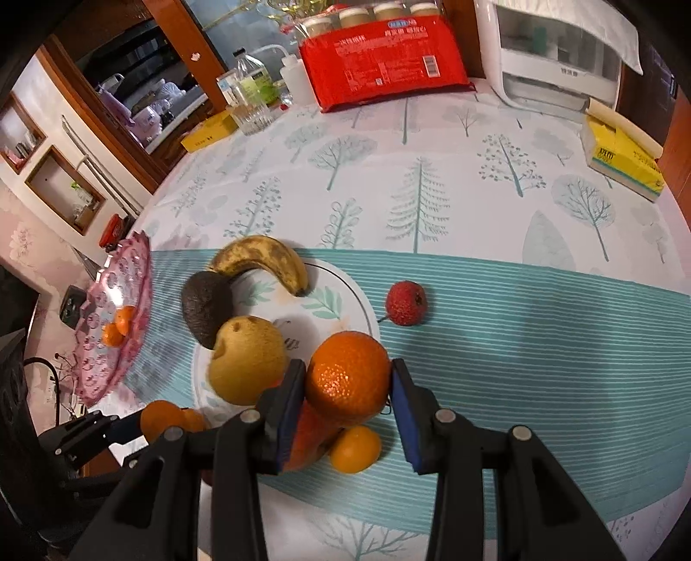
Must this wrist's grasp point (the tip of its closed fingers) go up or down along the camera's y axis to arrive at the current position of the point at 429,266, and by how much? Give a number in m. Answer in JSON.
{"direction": "up", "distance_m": 0.063}

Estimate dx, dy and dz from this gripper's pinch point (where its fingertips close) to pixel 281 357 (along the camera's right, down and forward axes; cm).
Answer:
(-5.0, 0.9, 6.2)

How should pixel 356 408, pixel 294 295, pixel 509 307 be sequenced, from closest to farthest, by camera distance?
1. pixel 356 408
2. pixel 509 307
3. pixel 294 295

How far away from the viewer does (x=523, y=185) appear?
0.228m

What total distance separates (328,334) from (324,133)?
34.3 centimetres

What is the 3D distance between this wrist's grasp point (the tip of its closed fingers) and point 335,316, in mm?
101

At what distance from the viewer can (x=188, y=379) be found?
0.245 metres

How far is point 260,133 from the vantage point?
0.465 meters

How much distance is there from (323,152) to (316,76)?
0.612ft

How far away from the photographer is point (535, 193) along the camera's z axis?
22.0 centimetres

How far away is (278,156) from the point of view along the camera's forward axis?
384 millimetres

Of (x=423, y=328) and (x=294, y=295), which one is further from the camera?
(x=294, y=295)

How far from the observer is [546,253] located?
19.1cm

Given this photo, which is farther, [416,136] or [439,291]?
[416,136]

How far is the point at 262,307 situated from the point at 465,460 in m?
0.233

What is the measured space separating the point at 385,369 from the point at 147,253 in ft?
1.031

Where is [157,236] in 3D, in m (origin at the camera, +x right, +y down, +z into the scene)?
(-0.370, -0.120, 0.412)

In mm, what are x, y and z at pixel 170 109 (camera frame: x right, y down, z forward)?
(-1064, -1138, 1019)

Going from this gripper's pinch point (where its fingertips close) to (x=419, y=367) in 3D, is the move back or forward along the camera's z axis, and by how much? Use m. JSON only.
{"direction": "forward", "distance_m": 0.059}

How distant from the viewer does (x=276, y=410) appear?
8.2 cm

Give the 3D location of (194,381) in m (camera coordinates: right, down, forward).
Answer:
(-0.164, 0.091, 0.241)

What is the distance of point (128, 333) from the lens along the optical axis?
210 mm

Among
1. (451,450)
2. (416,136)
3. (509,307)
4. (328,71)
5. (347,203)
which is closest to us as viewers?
(451,450)

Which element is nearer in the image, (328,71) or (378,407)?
(378,407)

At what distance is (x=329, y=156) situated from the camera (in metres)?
0.339

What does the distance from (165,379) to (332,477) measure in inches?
9.08

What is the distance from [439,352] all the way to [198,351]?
245 millimetres
